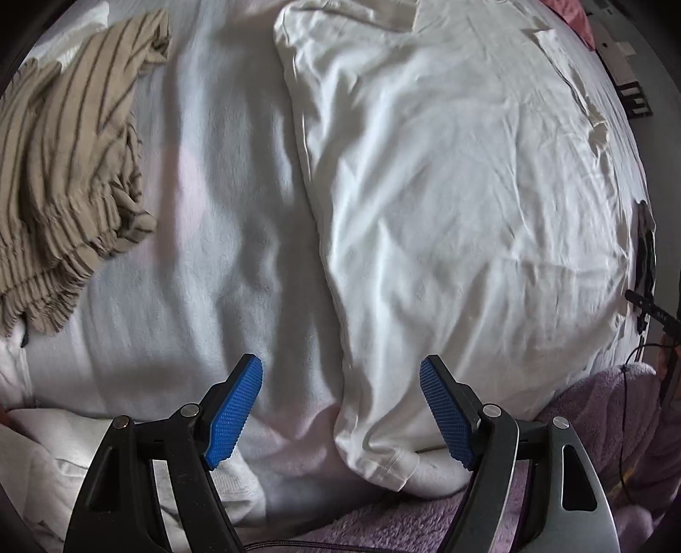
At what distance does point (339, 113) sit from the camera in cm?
13.9

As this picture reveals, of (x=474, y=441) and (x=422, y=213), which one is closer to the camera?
(x=474, y=441)

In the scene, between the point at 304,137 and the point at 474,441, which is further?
the point at 304,137

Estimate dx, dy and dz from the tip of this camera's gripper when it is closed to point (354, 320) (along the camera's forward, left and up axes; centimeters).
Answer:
(2.7, -0.9, 1.4)

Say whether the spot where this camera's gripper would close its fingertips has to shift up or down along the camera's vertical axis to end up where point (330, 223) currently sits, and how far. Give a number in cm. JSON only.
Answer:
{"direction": "up", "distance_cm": 7.0}

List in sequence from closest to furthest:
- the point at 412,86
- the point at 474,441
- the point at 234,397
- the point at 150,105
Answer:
the point at 474,441, the point at 234,397, the point at 150,105, the point at 412,86

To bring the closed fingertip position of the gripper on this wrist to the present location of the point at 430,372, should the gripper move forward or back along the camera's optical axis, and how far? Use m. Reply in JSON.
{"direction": "back", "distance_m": 0.031}

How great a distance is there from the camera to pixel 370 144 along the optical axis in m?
0.142

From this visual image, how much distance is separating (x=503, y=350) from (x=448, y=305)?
0.262 feet

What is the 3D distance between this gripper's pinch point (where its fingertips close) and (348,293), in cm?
3.9

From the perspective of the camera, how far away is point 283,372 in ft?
0.493

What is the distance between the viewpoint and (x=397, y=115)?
145 millimetres

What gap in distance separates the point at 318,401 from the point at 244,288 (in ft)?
0.279

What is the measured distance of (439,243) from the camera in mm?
165

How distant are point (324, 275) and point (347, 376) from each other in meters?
0.066

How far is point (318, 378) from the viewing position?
156 mm

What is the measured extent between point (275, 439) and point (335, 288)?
0.357 feet

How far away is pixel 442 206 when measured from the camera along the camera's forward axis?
0.529ft

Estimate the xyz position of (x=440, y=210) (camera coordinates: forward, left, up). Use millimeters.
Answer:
(161, -67, 51)

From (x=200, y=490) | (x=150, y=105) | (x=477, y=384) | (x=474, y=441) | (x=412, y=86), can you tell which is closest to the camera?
(x=200, y=490)

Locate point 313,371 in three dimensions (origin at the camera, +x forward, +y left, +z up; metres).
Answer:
(0.155, 0.017, -0.052)

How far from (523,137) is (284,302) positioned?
257 millimetres

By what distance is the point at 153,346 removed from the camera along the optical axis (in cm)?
12.9

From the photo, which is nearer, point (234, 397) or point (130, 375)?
point (234, 397)

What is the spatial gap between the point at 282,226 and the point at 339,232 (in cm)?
3.3

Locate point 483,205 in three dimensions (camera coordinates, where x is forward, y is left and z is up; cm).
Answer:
(17.0, -10.8, 6.1)

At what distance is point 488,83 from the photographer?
16.0 cm
